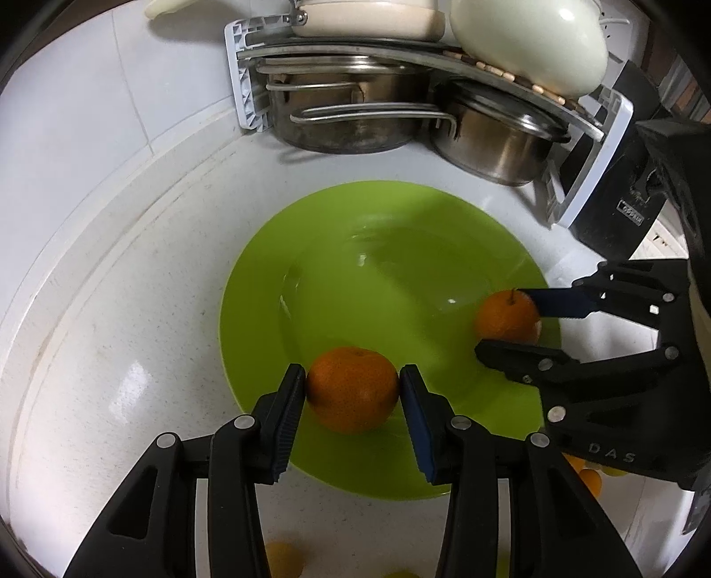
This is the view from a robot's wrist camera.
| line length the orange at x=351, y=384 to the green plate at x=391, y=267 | 10.7 cm |
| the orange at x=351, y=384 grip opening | 3.7 cm |
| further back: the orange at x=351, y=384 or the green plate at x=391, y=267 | the green plate |
